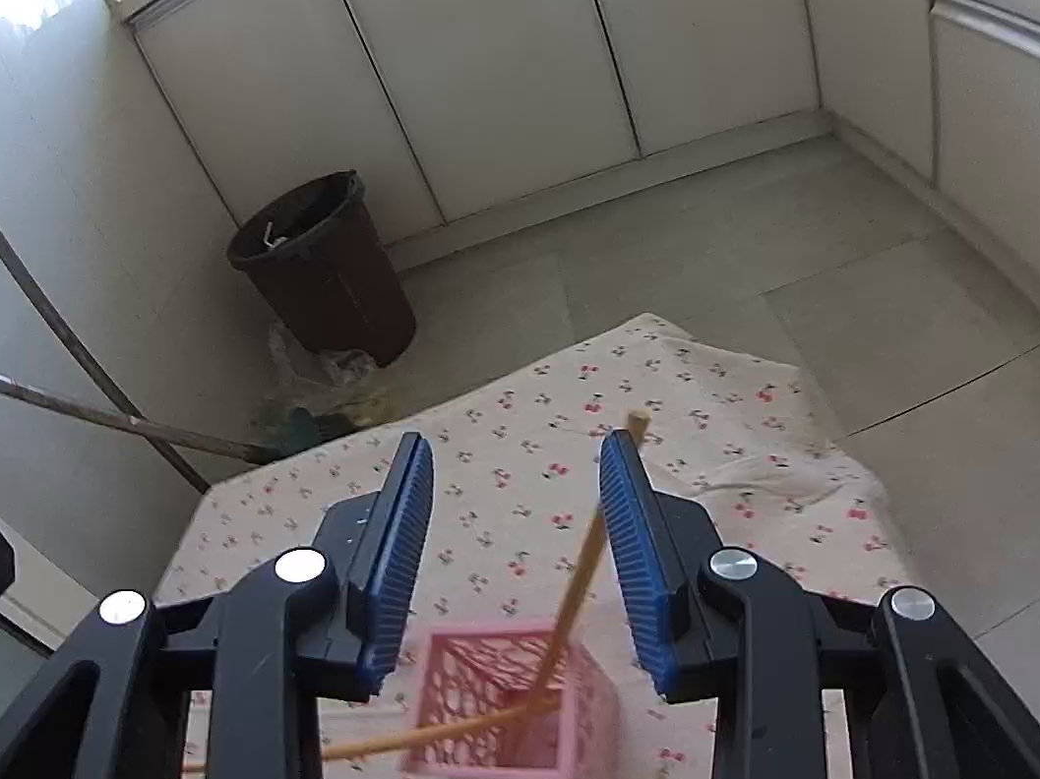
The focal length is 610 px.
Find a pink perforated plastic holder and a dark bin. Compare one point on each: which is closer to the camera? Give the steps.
Pink perforated plastic holder: pixel (474, 667), depth ≈ 25.8 cm
Dark bin: pixel (327, 276), depth ≈ 92.3 cm
Comparison: 25.8 < 92.3
Answer: pink perforated plastic holder
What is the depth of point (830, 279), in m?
0.855
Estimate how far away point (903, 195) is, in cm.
93.8
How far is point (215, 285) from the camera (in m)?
1.023
